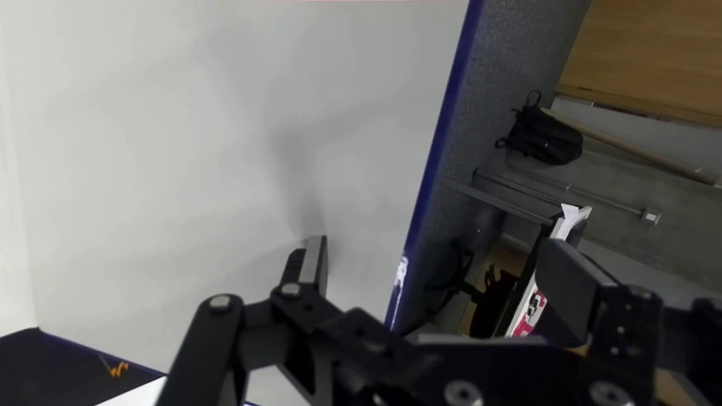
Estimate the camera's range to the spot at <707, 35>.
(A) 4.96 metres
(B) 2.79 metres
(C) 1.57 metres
B
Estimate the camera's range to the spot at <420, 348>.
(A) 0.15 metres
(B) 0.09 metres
B
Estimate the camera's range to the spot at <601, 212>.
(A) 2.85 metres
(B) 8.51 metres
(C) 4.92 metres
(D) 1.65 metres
A
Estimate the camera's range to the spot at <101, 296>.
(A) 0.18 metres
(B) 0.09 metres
A
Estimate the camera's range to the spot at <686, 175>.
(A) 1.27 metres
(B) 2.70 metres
B
